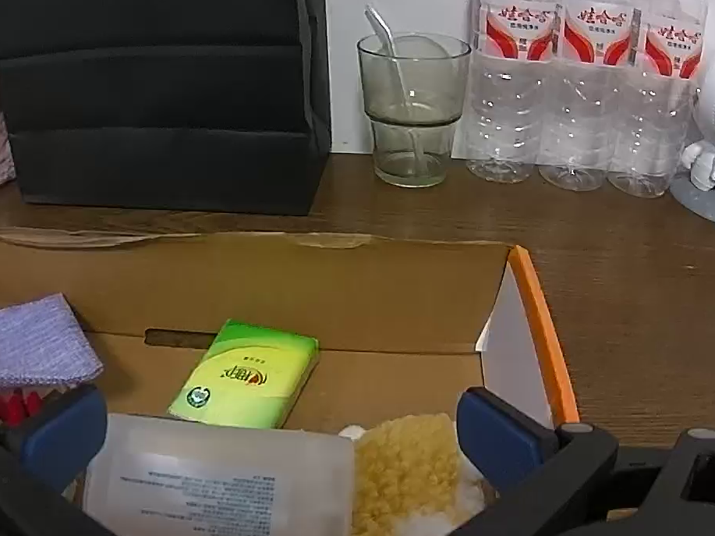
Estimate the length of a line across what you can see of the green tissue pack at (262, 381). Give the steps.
Physical span ≈ 5.2 cm
Edge pixels: (194, 367), (300, 390)
Span in pixels = √((300 − 194)² + (390 − 367)²) = 108 px
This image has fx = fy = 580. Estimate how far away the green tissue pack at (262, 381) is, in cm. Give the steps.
Distance from the camera = focal length × physical span ÷ span in pixels = 580 × 5.2 ÷ 108 = 27.9 cm
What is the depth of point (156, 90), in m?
0.397
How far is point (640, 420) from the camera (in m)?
0.246
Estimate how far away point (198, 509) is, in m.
0.163
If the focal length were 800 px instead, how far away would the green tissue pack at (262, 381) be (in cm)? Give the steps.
Distance from the camera = focal length × physical span ÷ span in pixels = 800 × 5.2 ÷ 108 = 38.5 cm
